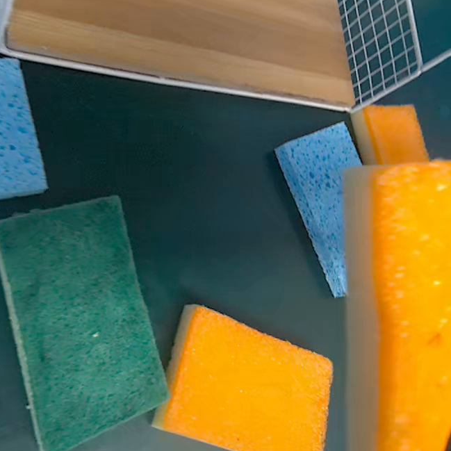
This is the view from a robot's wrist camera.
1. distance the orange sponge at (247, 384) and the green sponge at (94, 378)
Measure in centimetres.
about 9.6 cm
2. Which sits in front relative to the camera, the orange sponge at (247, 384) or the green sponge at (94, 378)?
the green sponge
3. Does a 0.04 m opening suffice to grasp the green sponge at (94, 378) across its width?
no
